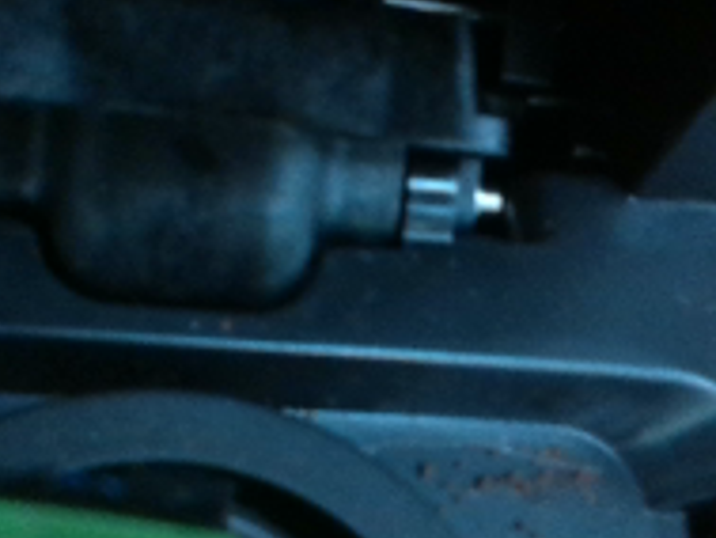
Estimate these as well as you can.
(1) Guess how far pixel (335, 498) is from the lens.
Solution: 92 millimetres
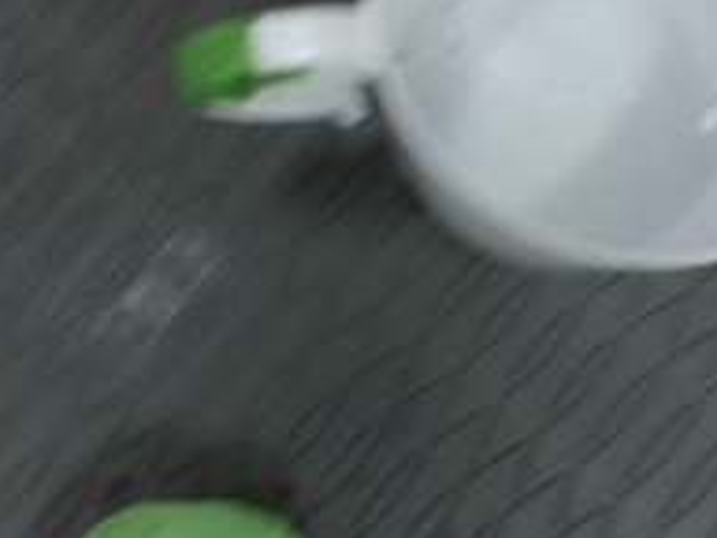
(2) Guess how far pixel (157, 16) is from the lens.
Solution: 231 millimetres
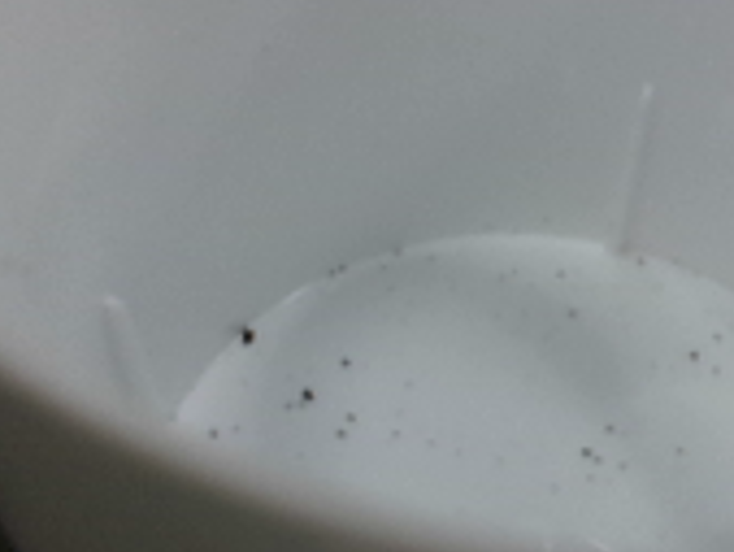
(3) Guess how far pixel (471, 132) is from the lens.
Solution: 115 millimetres
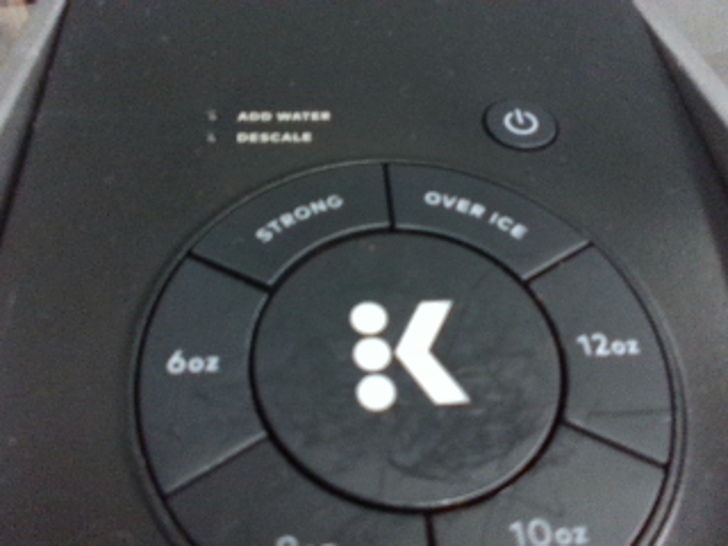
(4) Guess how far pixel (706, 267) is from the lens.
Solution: 102 millimetres
